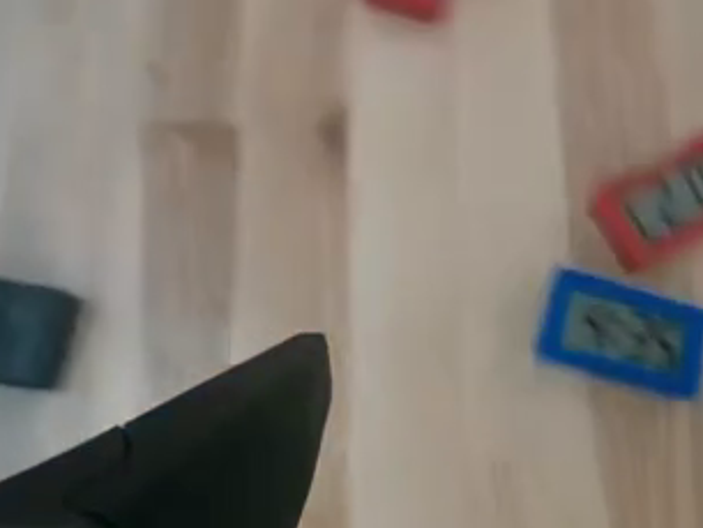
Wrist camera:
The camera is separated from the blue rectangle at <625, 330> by 27.2 cm.
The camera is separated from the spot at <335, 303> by 30.0 cm.
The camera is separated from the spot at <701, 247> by 28.9 cm.
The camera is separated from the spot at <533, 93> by 31.1 cm.
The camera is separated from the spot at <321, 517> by 28.3 cm.
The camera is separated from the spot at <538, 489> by 27.6 cm.
